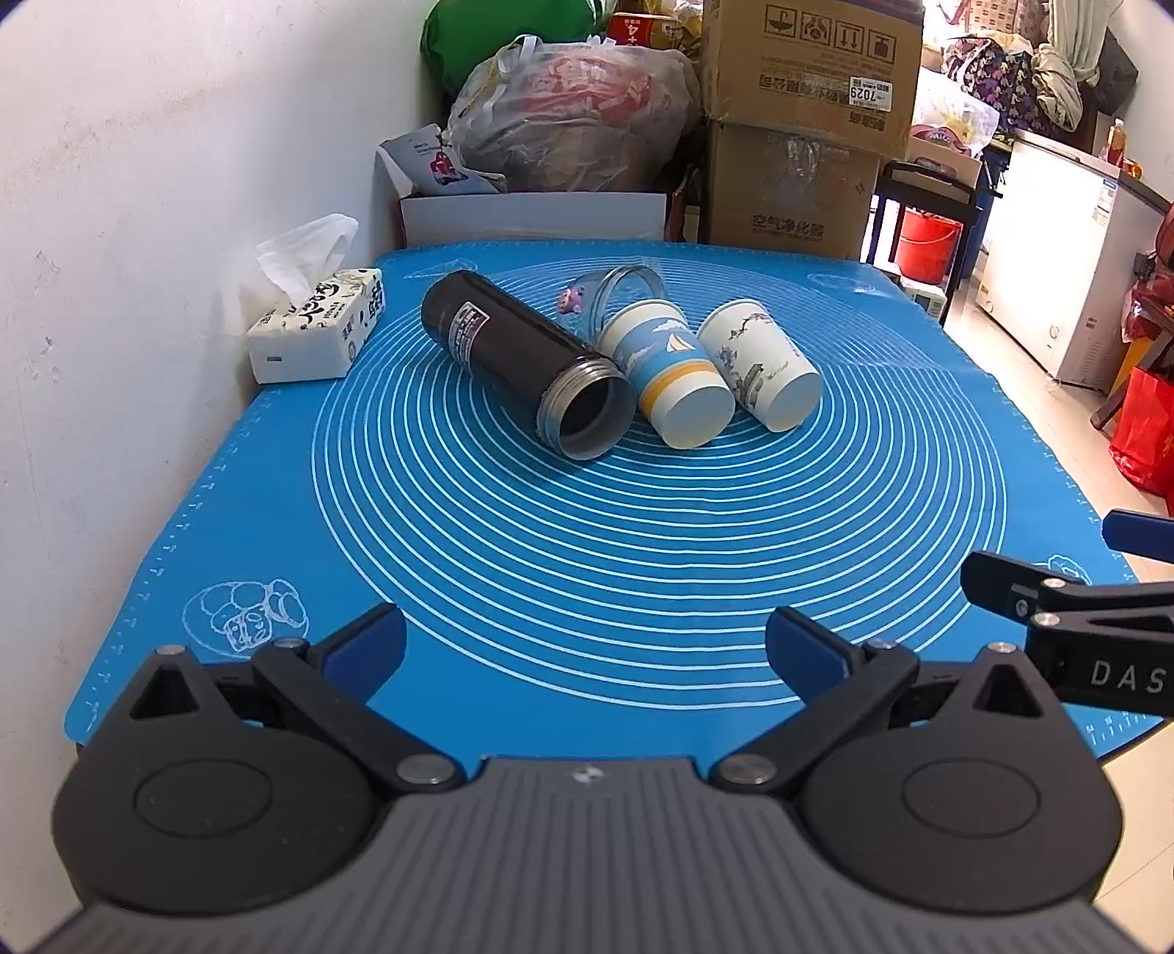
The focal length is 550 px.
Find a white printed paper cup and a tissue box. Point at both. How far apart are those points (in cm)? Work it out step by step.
White printed paper cup: pixel (760, 364), depth ≈ 32.8 cm
Tissue box: pixel (320, 327), depth ≈ 36.9 cm
Gap in the image plane ≈ 31.5 cm
Depth gap = 36.9 − 32.8 = 4.1 cm
Straight-line distance = √(gap in the image plane² + depth gap²) = √(31.5² + 4.1²) = 31.8 cm
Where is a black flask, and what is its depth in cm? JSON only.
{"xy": [525, 364], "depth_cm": 30.8}
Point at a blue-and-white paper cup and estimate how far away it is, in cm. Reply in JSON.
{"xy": [665, 368], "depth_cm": 31.4}
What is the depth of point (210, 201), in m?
0.304
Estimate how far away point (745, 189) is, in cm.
65.6
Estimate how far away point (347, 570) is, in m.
0.260
